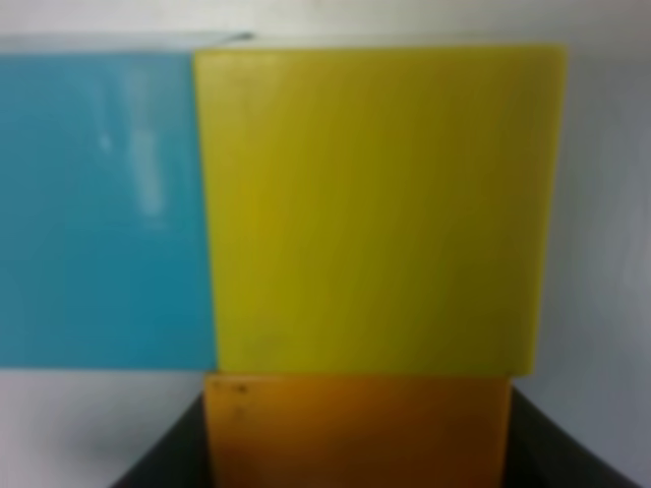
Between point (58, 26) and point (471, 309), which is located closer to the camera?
point (471, 309)

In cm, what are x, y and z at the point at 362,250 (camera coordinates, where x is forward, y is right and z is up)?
(9.0, 0.5, -0.1)

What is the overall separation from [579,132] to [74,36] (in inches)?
3.71

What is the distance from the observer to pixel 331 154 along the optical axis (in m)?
0.086

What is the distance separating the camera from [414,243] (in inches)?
3.54

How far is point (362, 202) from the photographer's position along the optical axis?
88 mm

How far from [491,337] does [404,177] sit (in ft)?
0.093

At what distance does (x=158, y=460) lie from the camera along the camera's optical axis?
101 millimetres

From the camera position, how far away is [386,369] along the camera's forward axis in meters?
0.096

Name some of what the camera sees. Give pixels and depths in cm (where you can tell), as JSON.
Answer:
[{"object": "blue cube", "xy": [102, 202]}, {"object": "yellow cube", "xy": [371, 209], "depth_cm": 8.8}, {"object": "orange cube", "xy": [356, 426], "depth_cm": 9.9}]

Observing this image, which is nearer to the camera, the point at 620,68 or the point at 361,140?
the point at 361,140

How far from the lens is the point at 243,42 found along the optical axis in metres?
0.114

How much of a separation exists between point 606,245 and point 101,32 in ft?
0.338

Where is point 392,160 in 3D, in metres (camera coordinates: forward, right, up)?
(0.086, 0.009, 0.012)

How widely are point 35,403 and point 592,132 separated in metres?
0.128

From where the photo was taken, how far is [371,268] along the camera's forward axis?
9.1cm

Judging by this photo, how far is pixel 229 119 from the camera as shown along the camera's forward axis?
0.085 m
